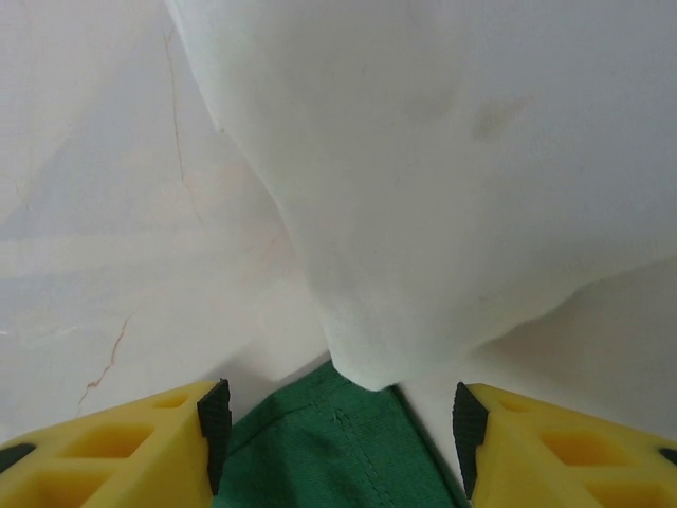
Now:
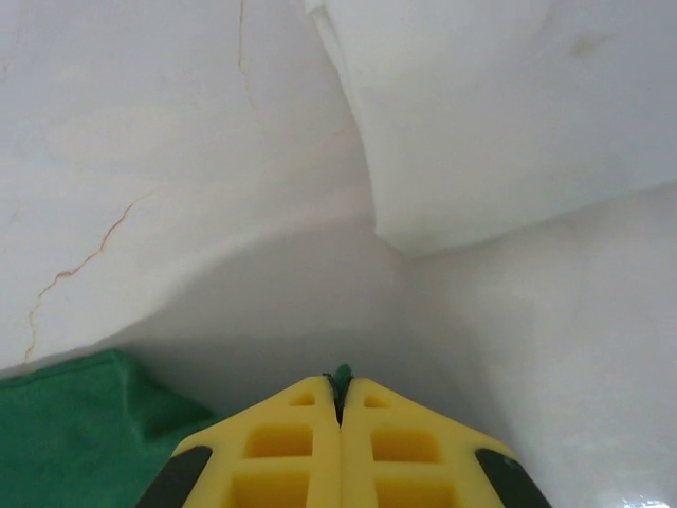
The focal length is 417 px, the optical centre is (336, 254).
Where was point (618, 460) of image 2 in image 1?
out of view
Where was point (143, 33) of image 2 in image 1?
[108, 164]
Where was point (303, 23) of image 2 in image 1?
[226, 132]
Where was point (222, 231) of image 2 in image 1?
[196, 343]
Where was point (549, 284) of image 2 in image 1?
hidden
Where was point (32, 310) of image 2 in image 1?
[76, 416]
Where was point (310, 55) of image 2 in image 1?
[237, 163]
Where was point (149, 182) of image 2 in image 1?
[135, 300]
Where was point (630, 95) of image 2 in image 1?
[563, 171]
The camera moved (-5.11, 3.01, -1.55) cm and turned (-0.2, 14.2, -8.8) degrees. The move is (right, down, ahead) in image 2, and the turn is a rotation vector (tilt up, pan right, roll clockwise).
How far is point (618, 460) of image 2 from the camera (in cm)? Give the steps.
In image 1: out of view, so can't triangulate
Depth: about 12.3 cm
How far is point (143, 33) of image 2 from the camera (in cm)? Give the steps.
In image 1: (108, 164)
Lens distortion: small
With the camera's turn undone = (108, 164) rotated by (0.2, -14.2, 8.8) degrees = (-29, 96)
Disparity in x = -29 - 143 = -172 px
Pixels from centre = -29 - 336 = -365 px
Depth = (focal length * move right - pixels from centre * move ahead) / disparity = (417 * (-5.11) - (-365) * (-1.55)) / (-172) = (-2130.87 - 565.75) / (-172) = -2696.62 / (-172) = 15.7 cm
